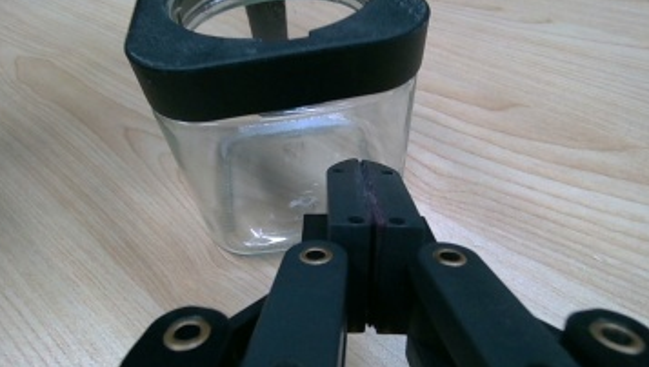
Relative to the camera, the spot at pixel <288, 49> sits at a depth of 9 cm.
Measured from the camera, the closer of the spot at pixel <109, 79> and the spot at pixel <26, 300> is the spot at pixel <26, 300>.
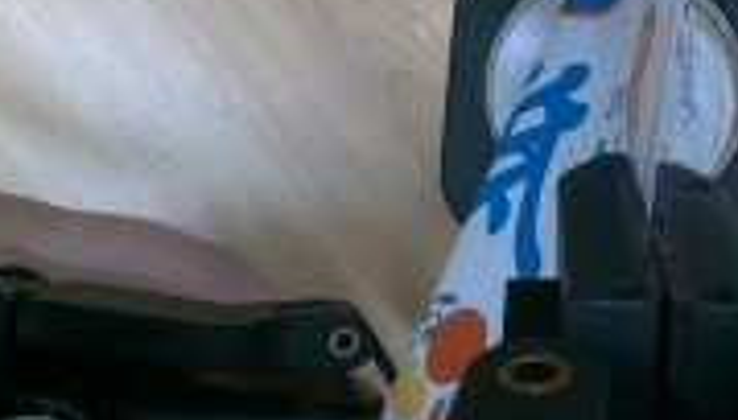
Relative to the camera, the spot at pixel <109, 158> sits at a depth of 29 cm.
Measured from the camera, the closer of the spot at pixel <35, 360> and the spot at pixel <195, 162> is the spot at pixel <35, 360>.
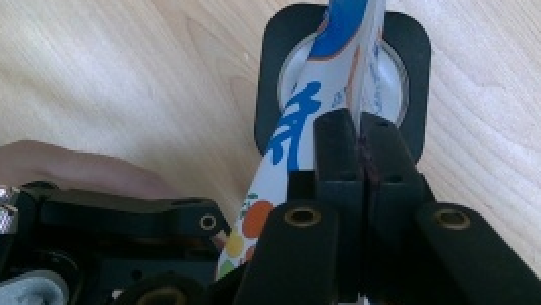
Relative to the camera, the spot at pixel <100, 297> sits at a depth of 14 cm.
Measured from the camera, the closer of the spot at pixel <328, 222> and the spot at pixel <304, 33> is the spot at pixel <328, 222>.
